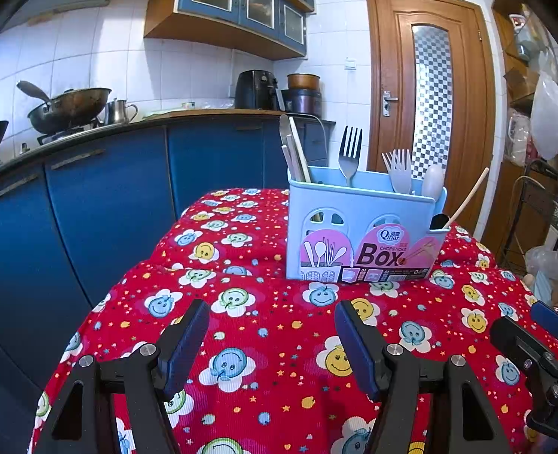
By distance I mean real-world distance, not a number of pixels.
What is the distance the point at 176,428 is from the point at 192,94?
1422 millimetres

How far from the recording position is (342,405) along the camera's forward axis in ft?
0.380

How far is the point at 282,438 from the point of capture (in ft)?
0.314

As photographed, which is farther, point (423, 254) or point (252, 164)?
point (252, 164)

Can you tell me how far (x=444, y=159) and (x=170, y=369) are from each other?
5.415ft

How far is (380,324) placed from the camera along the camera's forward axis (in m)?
0.182

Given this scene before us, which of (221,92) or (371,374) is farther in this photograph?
(221,92)

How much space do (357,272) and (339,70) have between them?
5.389 ft

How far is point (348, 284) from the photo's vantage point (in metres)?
0.237

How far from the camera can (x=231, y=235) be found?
332 mm

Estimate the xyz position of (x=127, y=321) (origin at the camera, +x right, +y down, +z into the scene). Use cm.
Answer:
(-14.4, 8.7, 17.1)

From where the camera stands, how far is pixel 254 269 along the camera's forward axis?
28.3 cm

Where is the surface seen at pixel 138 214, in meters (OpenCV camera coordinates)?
(-0.416, -0.045, 0.596)

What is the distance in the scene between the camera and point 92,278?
49.2cm

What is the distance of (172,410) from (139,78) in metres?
1.286

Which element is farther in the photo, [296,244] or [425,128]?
[425,128]

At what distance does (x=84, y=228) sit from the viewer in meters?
0.454
